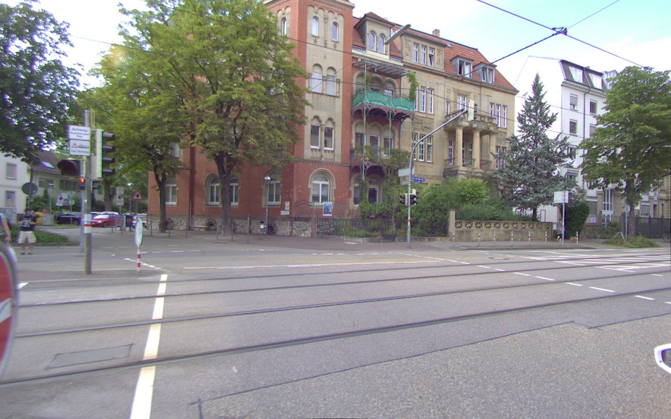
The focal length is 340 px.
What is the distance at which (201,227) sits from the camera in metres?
28.8

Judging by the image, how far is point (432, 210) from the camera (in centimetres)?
2278

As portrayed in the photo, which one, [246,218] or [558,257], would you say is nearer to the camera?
[558,257]

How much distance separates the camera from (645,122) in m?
24.6

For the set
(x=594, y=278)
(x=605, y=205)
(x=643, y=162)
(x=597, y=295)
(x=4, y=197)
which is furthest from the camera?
(x=605, y=205)

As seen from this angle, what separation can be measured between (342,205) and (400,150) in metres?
5.88

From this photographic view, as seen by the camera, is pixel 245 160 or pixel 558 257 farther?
pixel 245 160

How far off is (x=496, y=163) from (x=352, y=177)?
16163mm

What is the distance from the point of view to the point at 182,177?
29.3 meters

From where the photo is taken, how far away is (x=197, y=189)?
29035mm

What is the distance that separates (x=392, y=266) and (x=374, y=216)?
1482 cm

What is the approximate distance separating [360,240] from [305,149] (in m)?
8.32

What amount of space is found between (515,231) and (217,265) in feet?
76.1

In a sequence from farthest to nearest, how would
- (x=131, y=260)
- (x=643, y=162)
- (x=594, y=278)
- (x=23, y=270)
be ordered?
(x=643, y=162)
(x=131, y=260)
(x=594, y=278)
(x=23, y=270)

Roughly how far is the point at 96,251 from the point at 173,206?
16902mm

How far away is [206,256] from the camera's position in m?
11.6

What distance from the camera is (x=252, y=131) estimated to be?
58.6 feet

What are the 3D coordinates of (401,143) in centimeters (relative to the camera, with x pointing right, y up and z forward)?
(519, 545, 2842)

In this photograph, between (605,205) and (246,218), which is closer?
(246,218)

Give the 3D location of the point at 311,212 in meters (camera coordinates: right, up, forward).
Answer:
(-1.74, -0.03, 22.87)

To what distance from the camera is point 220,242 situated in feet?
57.2

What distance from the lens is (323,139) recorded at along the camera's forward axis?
27838 mm

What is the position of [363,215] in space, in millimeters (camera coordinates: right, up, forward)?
(1798, -261, 24260)
